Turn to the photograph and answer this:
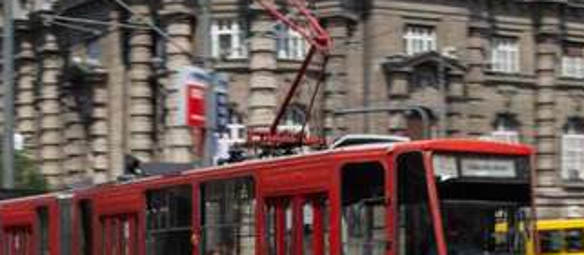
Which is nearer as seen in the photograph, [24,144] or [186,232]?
[186,232]

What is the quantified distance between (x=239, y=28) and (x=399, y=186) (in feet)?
125

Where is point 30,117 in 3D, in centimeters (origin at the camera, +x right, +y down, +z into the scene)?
(-1162, -44, 6428)

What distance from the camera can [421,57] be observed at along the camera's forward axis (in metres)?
53.9

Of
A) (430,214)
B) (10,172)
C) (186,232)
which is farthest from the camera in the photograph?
(10,172)

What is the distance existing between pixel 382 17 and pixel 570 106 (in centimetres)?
1104

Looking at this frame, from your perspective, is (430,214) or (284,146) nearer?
(430,214)

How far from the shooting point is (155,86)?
54943 mm

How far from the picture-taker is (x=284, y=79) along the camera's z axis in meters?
52.6

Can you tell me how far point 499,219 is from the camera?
49.6ft

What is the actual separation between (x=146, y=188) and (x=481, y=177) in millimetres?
5990

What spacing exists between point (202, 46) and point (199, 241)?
12.3m

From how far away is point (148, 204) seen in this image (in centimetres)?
1948

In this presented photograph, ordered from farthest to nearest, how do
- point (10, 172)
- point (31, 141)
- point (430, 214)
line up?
1. point (31, 141)
2. point (10, 172)
3. point (430, 214)

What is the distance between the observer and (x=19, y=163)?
5872 centimetres

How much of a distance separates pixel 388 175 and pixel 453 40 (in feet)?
136

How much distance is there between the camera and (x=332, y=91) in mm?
53575

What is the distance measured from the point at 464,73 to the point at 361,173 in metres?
41.0

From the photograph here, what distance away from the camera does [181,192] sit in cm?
1865

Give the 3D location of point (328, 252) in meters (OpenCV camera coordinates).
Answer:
(0.39, 1.35, 15.63)

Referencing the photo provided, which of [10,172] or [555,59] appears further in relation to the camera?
[555,59]

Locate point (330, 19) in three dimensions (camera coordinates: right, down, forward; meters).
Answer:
(1.38, -3.92, 52.75)

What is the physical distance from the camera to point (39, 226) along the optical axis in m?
23.1
